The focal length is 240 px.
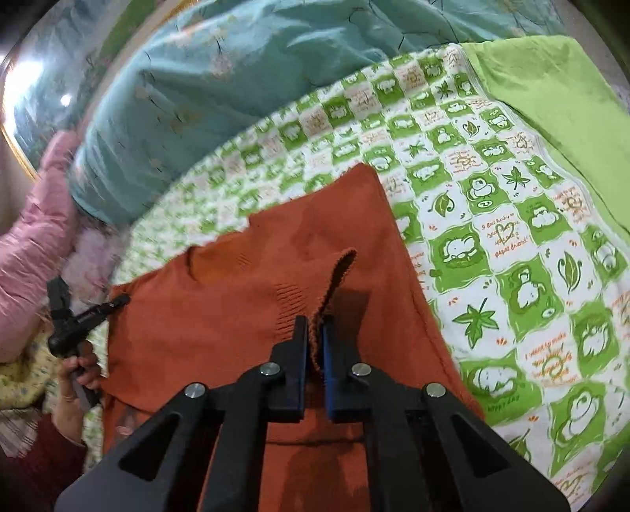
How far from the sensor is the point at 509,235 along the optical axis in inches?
4.98

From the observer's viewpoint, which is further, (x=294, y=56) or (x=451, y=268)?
(x=294, y=56)

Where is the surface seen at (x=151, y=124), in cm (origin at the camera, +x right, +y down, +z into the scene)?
(-32.3, -27.2, 35.3)

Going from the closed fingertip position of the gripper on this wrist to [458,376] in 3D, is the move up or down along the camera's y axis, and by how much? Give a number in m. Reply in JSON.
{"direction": "down", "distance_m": 0.022}

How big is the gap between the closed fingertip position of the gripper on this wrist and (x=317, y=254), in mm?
80

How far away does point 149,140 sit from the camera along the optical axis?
381mm

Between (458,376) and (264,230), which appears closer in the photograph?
(458,376)

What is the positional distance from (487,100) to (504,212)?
0.655 ft

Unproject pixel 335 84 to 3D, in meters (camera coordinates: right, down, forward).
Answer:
(0.035, -0.262, 0.294)

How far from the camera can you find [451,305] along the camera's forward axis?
0.13 m

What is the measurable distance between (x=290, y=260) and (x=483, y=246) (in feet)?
0.53

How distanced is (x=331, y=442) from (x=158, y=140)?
554 mm

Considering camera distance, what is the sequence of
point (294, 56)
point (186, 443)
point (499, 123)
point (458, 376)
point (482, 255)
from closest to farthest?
point (186, 443)
point (458, 376)
point (482, 255)
point (499, 123)
point (294, 56)

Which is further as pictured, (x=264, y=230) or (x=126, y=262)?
(x=126, y=262)

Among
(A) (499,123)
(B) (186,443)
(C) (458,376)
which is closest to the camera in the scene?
(B) (186,443)

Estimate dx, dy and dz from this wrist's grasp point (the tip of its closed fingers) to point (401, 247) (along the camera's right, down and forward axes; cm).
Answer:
(6.0, -4.4, 2.8)

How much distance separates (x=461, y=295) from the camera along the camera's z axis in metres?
0.13

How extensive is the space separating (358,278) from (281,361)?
0.09 metres

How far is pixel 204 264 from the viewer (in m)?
0.32

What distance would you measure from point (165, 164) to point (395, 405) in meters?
0.57

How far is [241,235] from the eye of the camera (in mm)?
305

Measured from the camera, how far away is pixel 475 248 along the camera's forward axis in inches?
5.46

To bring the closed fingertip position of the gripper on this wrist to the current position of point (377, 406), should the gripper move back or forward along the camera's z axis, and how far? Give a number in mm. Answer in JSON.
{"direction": "back", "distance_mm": 69}

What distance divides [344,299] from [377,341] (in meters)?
0.04

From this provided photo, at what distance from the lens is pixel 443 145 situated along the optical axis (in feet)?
0.68

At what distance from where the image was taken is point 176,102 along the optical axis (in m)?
0.33

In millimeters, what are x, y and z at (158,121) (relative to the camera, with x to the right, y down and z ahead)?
(-303, -273, 350)
